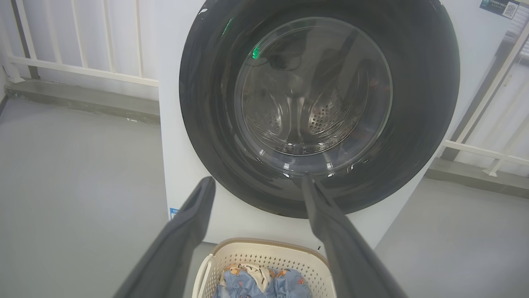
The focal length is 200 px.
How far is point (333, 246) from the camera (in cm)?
7.0
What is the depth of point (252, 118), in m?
0.44
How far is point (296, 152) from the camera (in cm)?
48.5
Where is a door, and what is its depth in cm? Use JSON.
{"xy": [421, 95], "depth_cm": 33.9}
